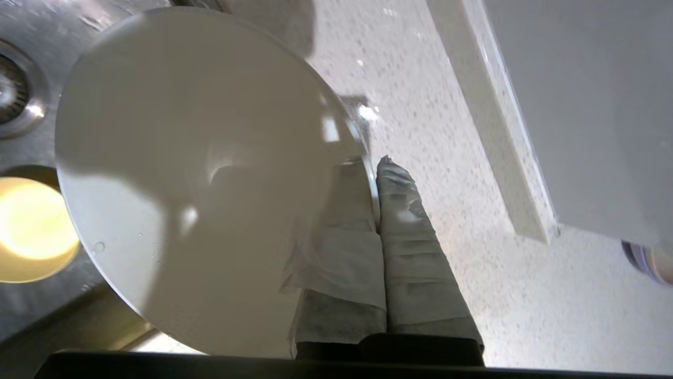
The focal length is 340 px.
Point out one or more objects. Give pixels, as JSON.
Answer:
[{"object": "white bowl", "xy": [200, 168]}]

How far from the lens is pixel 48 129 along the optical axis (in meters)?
0.428

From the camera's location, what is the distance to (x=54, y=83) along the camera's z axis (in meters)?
0.425
